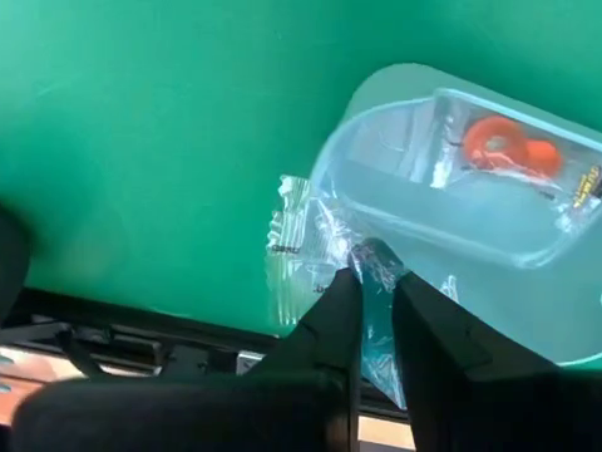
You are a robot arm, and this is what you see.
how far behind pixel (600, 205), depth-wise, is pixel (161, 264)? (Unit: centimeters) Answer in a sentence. How much farther pixel (161, 264) is than pixel (600, 205) from the camera: 9.7 cm.
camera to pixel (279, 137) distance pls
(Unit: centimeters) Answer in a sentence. The z-distance from the camera to pixel (279, 137) is 19.9 cm.
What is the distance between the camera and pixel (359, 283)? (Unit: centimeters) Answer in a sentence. Pixel (359, 283) sits 9.6 cm from the camera.
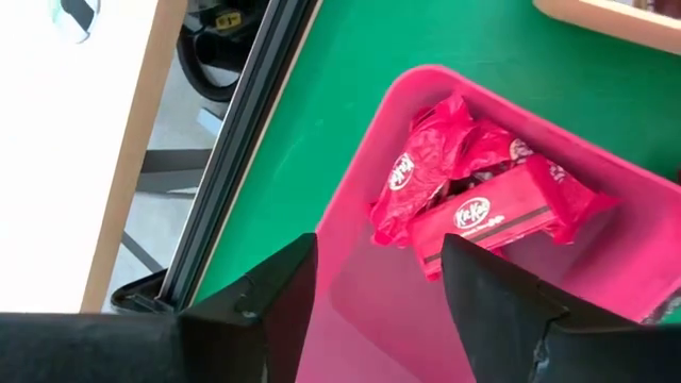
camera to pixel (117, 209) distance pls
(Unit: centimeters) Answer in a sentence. The z-distance from the camera to pixel (117, 209) is 33.8 cm.
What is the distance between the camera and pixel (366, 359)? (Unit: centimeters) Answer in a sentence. Pixel (366, 359) sits 24.4 cm from the camera.
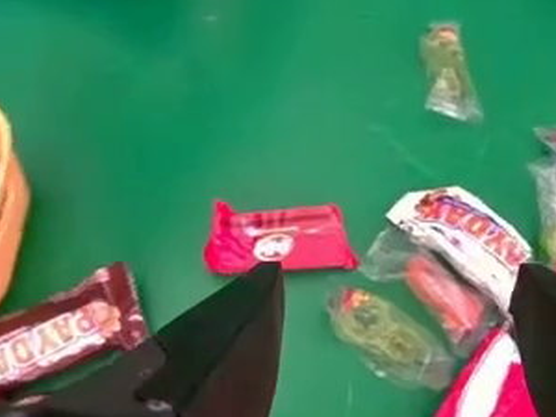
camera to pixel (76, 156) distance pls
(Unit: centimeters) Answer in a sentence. The z-distance from the camera to pixel (76, 156) is 34.0 cm.
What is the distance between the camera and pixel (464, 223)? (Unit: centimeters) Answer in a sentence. Pixel (464, 223) sits 30.2 cm from the camera.
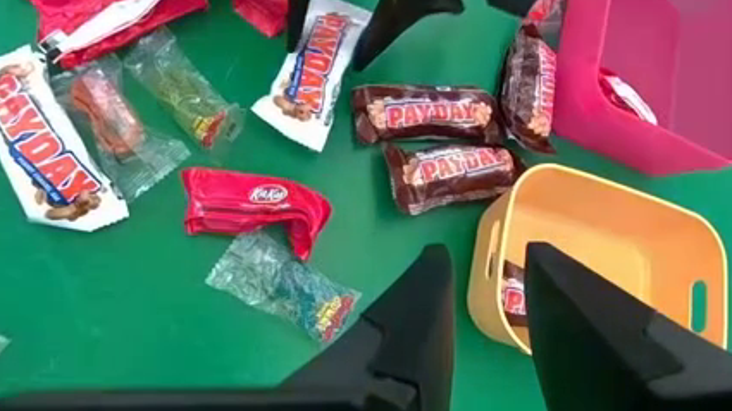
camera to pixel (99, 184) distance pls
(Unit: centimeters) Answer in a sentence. The z-distance from the camera to pixel (99, 184) is 28.3 cm.
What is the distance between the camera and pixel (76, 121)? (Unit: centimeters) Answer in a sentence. Pixel (76, 121) sits 29.3 cm from the camera.
